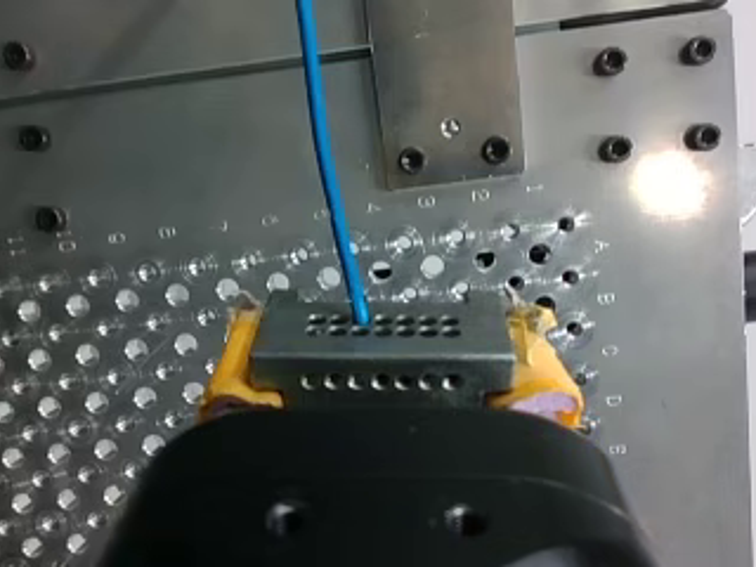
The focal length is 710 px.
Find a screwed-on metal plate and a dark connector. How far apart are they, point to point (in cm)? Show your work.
Screwed-on metal plate: pixel (450, 81), depth ≈ 27.4 cm
Dark connector: pixel (379, 336), depth ≈ 11.8 cm
Difference in the image plane ≈ 9.5 cm
Depth difference = 27.4 - 11.8 = 15.6 cm
Total distance = √(difference in the image plane² + depth difference²) = √(9.5² + 15.6²) = 18.3 cm
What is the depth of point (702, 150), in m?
0.274
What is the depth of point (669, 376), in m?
0.293
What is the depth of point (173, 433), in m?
0.298
